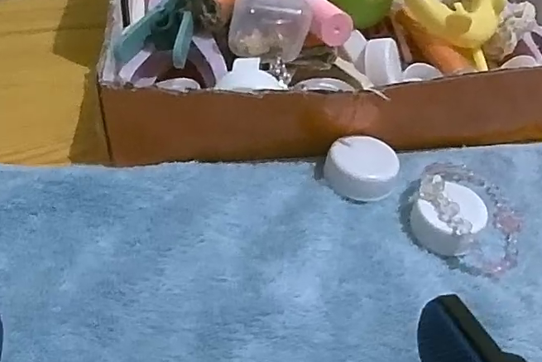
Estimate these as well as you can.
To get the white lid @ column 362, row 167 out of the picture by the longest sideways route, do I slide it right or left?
left
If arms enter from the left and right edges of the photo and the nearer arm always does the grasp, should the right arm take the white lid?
yes
